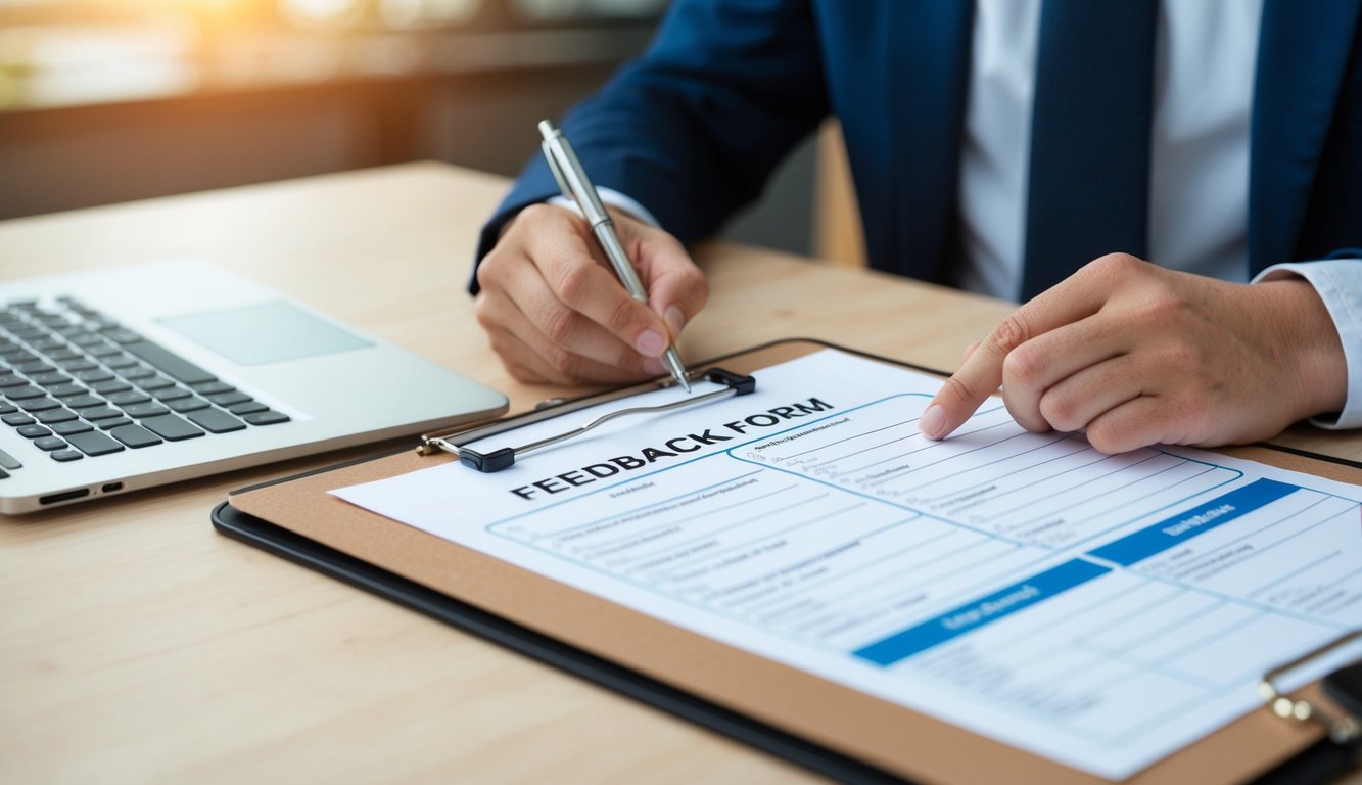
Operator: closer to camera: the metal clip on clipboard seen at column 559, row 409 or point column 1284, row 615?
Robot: point column 1284, row 615
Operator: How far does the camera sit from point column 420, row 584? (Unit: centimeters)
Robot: 56.0
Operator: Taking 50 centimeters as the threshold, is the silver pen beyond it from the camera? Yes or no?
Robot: yes
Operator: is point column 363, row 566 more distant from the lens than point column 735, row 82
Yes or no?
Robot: no
